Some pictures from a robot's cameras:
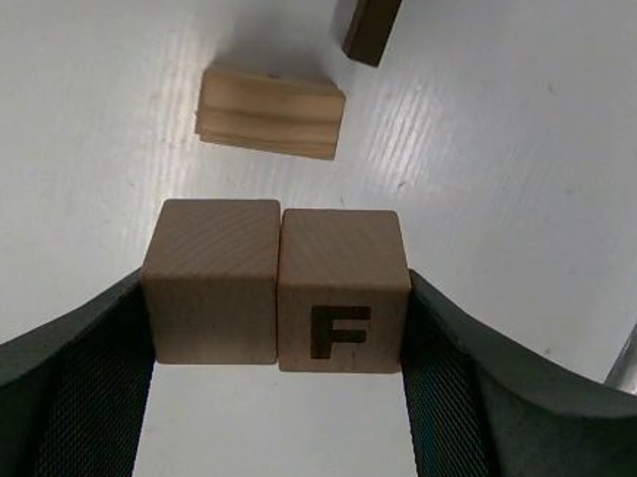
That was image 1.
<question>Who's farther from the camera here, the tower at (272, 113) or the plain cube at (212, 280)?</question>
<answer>Of the pair the tower at (272, 113) and the plain cube at (212, 280), the one farther out is the tower.</answer>
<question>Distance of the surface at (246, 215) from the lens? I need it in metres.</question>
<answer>Along the camera's viewing axis, the surface at (246, 215) is 0.141 meters out.</answer>
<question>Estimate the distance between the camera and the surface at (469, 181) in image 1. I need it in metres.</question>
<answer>The camera is separated from the surface at (469, 181) in image 1 by 0.308 meters.</answer>
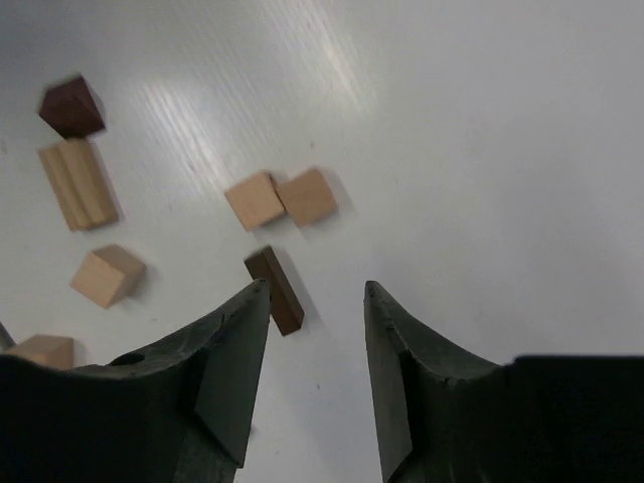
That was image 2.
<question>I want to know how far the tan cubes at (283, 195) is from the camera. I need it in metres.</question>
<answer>The distance from the camera to the tan cubes at (283, 195) is 0.254 meters.</answer>
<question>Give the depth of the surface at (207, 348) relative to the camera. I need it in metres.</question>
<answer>The surface at (207, 348) is at a depth of 0.083 meters.</answer>
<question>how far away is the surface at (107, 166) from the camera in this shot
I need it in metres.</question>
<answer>Seen from the camera, the surface at (107, 166) lies at a depth of 0.284 meters.</answer>
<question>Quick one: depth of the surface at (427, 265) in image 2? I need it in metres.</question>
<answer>From where the picture was taken, the surface at (427, 265) in image 2 is about 0.291 meters away.</answer>
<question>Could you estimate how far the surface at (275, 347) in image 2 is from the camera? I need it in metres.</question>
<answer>In camera coordinates, the surface at (275, 347) in image 2 has a depth of 0.305 meters.</answer>
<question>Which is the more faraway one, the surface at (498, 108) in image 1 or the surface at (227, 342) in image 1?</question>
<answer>When the surface at (498, 108) in image 1 and the surface at (227, 342) in image 1 are compared by camera distance, the farther is the surface at (498, 108) in image 1.</answer>
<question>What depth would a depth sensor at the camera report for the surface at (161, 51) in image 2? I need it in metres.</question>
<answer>The picture puts the surface at (161, 51) in image 2 at a depth of 0.269 meters.</answer>
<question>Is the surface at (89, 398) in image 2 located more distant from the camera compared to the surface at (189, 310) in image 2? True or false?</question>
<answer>False.</answer>
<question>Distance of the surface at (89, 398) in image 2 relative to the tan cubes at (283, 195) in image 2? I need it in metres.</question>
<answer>The surface at (89, 398) in image 2 lies at a distance from the tan cubes at (283, 195) in image 2 of about 0.215 meters.</answer>
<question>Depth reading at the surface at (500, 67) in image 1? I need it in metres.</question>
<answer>Relative to the camera, the surface at (500, 67) in image 1 sits at a depth of 0.283 meters.</answer>
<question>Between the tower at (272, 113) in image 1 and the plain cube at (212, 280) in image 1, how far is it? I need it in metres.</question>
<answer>The distance from the plain cube at (212, 280) in image 1 to the tower at (272, 113) in image 1 is 0.132 meters.</answer>
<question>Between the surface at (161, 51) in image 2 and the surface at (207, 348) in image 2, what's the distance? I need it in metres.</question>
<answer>The direct distance between the surface at (161, 51) in image 2 and the surface at (207, 348) in image 2 works out to 0.257 meters.</answer>
